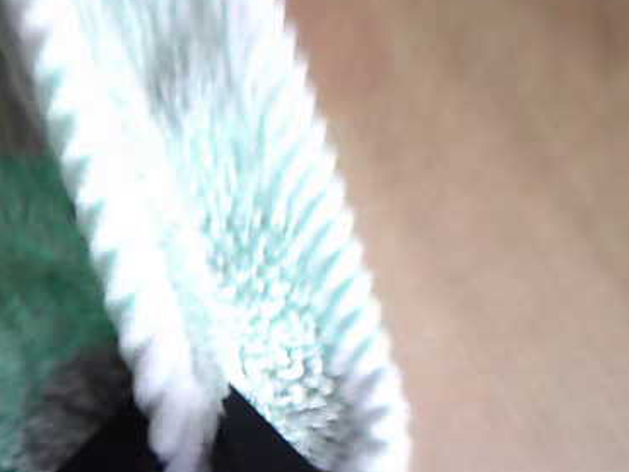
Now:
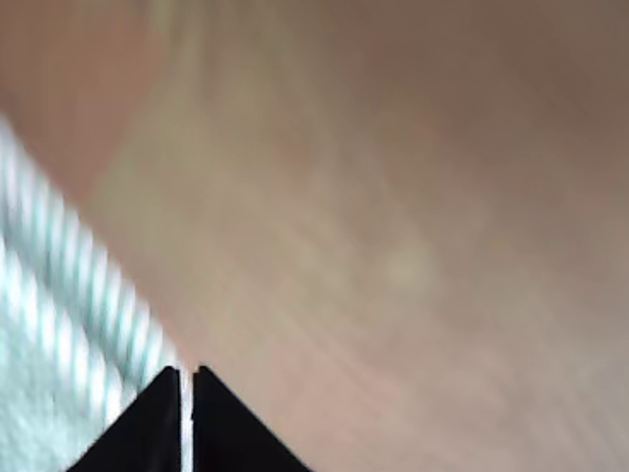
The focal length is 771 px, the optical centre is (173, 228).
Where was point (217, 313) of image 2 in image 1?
[431, 179]
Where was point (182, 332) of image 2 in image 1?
[377, 189]
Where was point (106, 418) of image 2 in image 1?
[265, 262]
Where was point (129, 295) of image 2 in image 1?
[321, 117]
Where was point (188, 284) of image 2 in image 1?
[403, 129]
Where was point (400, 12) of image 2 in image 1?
out of view
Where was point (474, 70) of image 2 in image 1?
out of view
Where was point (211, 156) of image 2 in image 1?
out of view
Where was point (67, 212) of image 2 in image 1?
out of view
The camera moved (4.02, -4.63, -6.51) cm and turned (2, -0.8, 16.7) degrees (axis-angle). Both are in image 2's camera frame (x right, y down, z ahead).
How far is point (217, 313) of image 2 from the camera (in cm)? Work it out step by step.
Same point in image 1: (431, 179)
Lens distortion: small
Without the rotation = (431, 179) rotated by (-2, 0.8, -16.7) degrees = (421, 132)
Shift in x = 421 − 217 = 204 px
Pixels from centre = 421 − 173 = 248 px
Depth = (focal length × move right − pixels from centre × move ahead) ÷ shift = (771 × 4.02 − 248 × (-6.51)) ÷ 204 = (3099.42 − (-1614.48)) ÷ 204 = 4713.9 ÷ 204 = 23.1 cm
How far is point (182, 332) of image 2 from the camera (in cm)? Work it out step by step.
Same point in image 1: (377, 189)
Lens distortion: small
Without the rotation = (377, 189) rotated by (-2, 0.8, -16.7) degrees = (372, 157)
Shift in x = 372 − 182 = 190 px
Pixels from centre = 372 − 173 = 199 px
Depth = (focal length × move right − pixels from centre × move ahead) ÷ shift = (771 × 4.02 − 199 × (-6.51)) ÷ 190 = (3099.42 − (-1295.49)) ÷ 190 = 4394.91 ÷ 190 = 23.1 cm
